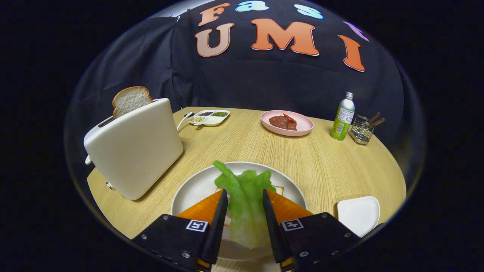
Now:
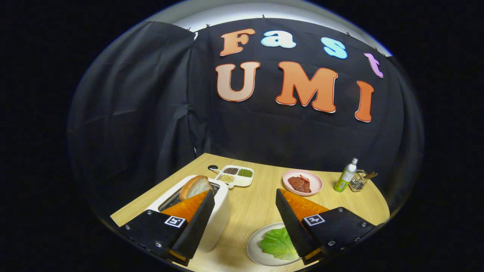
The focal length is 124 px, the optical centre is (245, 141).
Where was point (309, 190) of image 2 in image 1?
[294, 129]
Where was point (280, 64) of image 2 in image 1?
[252, 21]
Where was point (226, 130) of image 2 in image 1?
[209, 85]
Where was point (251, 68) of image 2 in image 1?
[226, 28]
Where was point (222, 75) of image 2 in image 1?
[201, 39]
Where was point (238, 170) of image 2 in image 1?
[213, 112]
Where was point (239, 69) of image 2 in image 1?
[216, 31]
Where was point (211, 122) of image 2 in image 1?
[195, 80]
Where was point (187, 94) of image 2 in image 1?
[171, 60]
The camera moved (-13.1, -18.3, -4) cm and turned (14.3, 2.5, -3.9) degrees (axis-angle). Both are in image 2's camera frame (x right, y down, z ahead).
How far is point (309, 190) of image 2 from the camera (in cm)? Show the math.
Match in image 1: (294, 129)
Lens distortion: too large to triangulate
Estimated depth ≈ 45.4 cm
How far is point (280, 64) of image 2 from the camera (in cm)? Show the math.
Match in image 1: (252, 21)
Lens distortion: too large to triangulate
Estimated depth ≈ 59.2 cm
